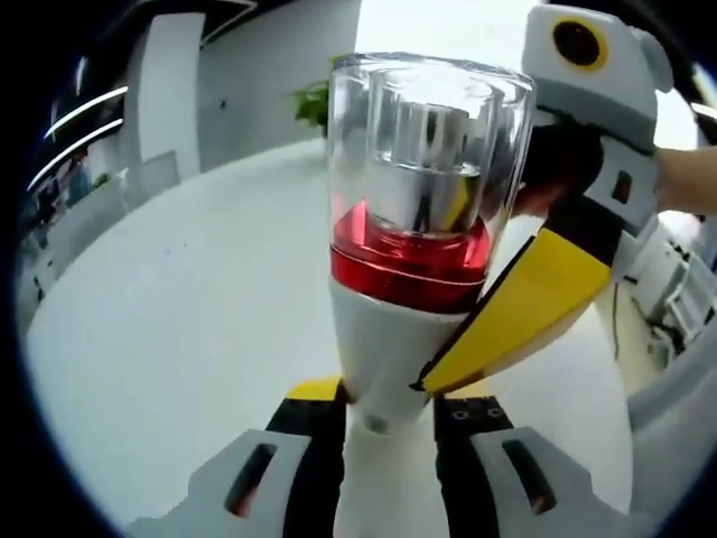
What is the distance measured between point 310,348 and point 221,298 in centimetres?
11.7

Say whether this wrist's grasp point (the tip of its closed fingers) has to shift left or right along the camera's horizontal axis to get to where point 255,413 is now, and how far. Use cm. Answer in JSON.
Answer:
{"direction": "left", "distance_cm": 8.1}

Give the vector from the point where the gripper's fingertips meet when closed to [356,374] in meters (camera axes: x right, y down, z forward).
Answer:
(-0.006, -0.016, -0.046)

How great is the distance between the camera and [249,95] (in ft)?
5.500

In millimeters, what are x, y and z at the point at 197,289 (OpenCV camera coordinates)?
(-205, 15, 207)

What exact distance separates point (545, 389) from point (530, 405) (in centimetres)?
2.3

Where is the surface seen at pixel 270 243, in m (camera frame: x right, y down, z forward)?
(-0.145, -0.042, 0.286)

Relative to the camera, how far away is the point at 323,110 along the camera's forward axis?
0.578 meters

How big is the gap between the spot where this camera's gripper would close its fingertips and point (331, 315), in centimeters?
8.9

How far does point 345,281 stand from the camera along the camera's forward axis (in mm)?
61

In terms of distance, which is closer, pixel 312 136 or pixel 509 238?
pixel 509 238

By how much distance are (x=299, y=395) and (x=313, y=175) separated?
57.9 cm

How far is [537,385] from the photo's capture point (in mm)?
150

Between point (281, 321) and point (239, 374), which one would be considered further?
point (281, 321)

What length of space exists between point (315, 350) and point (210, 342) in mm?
98

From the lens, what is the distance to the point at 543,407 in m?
0.133

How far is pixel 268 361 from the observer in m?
0.158

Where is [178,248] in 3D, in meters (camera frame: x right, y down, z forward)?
(-0.316, -0.043, 0.268)

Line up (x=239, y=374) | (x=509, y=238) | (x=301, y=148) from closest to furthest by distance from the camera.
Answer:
(x=239, y=374) < (x=509, y=238) < (x=301, y=148)

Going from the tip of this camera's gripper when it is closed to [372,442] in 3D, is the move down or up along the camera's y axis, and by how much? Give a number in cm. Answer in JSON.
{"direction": "down", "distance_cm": 5.1}

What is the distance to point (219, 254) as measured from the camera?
10.28 inches

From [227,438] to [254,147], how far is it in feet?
9.163

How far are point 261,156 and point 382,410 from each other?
1093mm

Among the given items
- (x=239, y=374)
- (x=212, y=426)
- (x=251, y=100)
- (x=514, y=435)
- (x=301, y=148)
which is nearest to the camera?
(x=514, y=435)

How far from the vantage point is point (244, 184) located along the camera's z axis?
51.0 cm

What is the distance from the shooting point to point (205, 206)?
0.395 m

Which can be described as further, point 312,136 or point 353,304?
point 312,136
